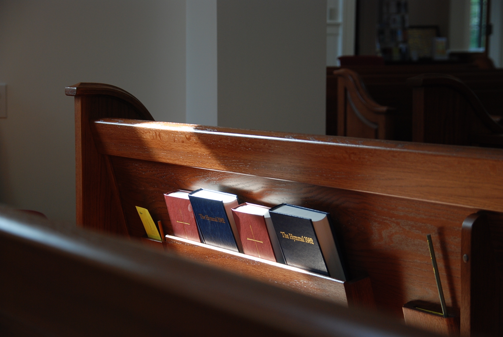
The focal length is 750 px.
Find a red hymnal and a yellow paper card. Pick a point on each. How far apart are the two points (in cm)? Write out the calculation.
Red hymnal: pixel (253, 230), depth ≈ 174.4 cm
Yellow paper card: pixel (148, 224), depth ≈ 207.2 cm
Offset in the image plane ≈ 29.0 cm
Depth offset = 207.2 − 174.4 = 32.8 cm
Straight-line distance = √(offset in the image plane² + depth offset²) = √(29.0² + 32.8²) = 43.8 cm
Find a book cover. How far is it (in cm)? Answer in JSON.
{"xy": [308, 240], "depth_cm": 163.5}
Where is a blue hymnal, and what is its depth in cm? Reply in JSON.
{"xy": [214, 217], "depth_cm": 180.5}
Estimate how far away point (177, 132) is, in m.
1.851
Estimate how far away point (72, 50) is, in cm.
286.0
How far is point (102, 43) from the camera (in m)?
2.927
